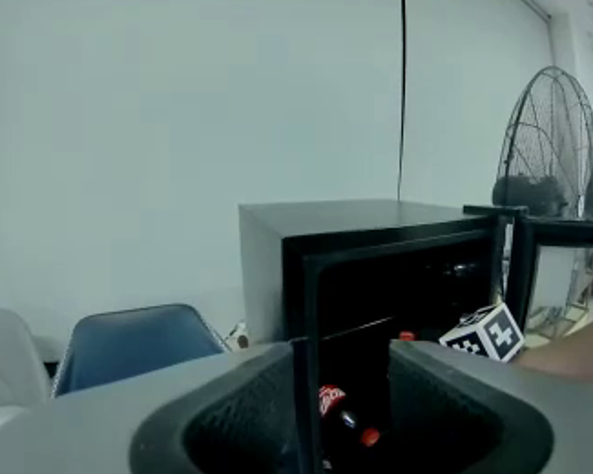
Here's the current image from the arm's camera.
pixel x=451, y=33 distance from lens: 107.5 centimeters.
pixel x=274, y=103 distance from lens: 90.5 centimeters.
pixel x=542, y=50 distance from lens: 138.3 centimeters.
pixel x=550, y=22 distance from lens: 135.5 centimeters.
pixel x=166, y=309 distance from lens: 67.8 centimeters.
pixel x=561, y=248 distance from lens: 31.1 centimeters.
